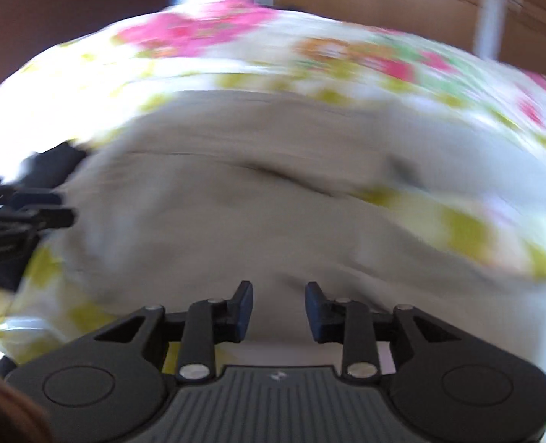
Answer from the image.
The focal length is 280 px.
shallower of the spot at (479, 168) and the spot at (243, 123): The spot at (479, 168).
the spot at (504, 337)-to-spot at (177, 190) depth gap: 14.6 cm.
sensor-to-spot at (278, 251) distance: 22.9 cm.
depth of the spot at (255, 181): 29.8 cm.
distance camera to the spot at (320, 145): 33.7 cm.
